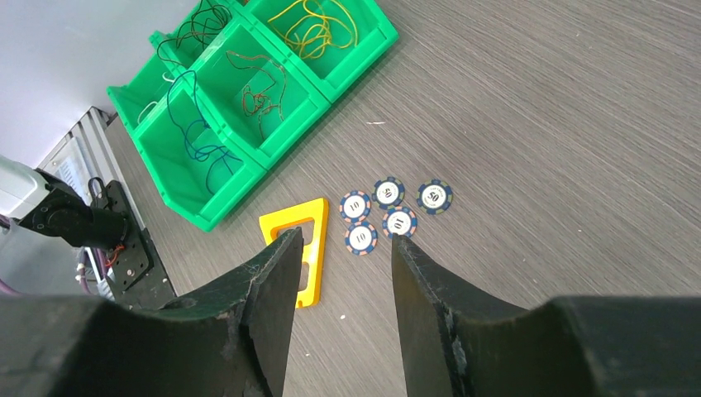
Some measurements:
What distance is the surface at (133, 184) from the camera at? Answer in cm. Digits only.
61.9
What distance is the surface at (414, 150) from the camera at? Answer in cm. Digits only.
43.0
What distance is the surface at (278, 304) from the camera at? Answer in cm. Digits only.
10.2
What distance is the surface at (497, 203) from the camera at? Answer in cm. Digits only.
37.8
